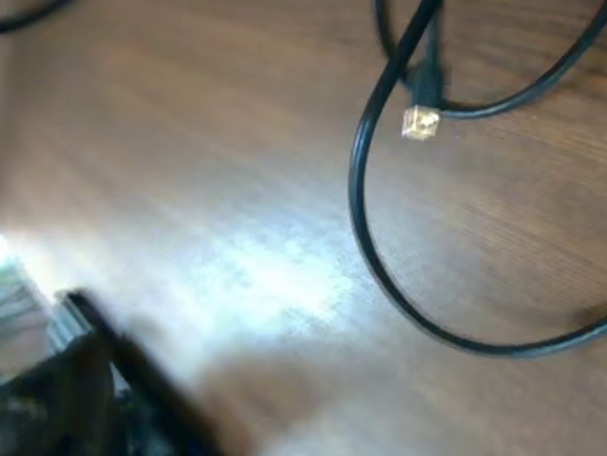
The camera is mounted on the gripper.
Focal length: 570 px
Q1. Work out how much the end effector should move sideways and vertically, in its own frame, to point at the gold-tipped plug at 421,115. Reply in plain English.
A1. Aligning the claw with the gold-tipped plug at 421,115 in the end effector's frame takes 3.1 cm to the right and 3.2 cm down.

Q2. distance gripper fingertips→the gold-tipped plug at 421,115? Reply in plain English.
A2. The fingertips are 23.5 cm from the gold-tipped plug at 421,115.

